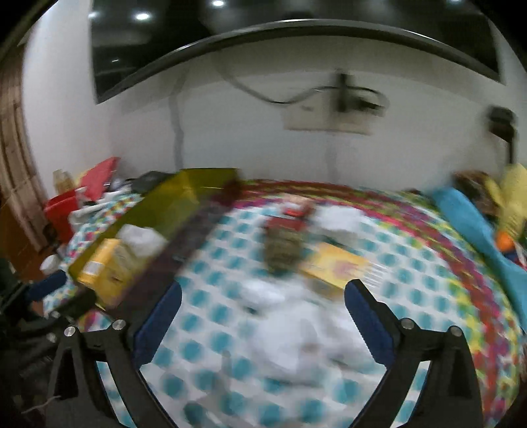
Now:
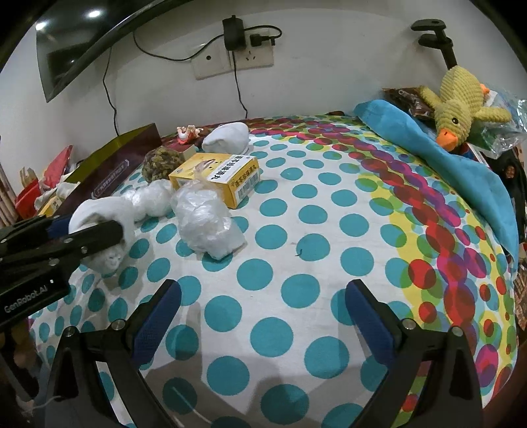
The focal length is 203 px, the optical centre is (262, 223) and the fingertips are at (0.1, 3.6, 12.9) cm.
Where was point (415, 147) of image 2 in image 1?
[482, 248]
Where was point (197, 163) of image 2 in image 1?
[333, 261]
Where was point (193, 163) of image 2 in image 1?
[328, 260]
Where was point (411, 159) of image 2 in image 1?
[477, 258]
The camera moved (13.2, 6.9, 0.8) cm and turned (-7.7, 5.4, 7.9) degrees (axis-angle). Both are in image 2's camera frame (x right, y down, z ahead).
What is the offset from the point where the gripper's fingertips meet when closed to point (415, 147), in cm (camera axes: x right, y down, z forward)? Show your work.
Match in image 1: (482, 248)
Lens distortion: too large to triangulate
Estimated depth ~ 20.1 cm
Right of the camera ~ 20.6 cm
Down from the camera ~ -10.3 cm
From the fingertips = (right, down, depth) - fingertips = (20.6, -10.3, 20.1) - (0.1, 3.6, 12.9) = (20.5, -13.9, 7.2) cm
Would the fingertips close on that exact spot? no
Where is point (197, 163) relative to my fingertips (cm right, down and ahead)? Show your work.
Match in image 1: (333, 261)
Lens distortion: too large to triangulate
Estimated depth ~ 20.7 cm
Right of the camera ~ -7.2 cm
Down from the camera ~ -6.6 cm
From the fingertips = (right, down, depth) - fingertips = (-7.2, -6.6, 20.7) - (0.1, 3.6, 12.9) = (-7.3, -10.2, 7.8) cm
Would the fingertips close on that exact spot? no
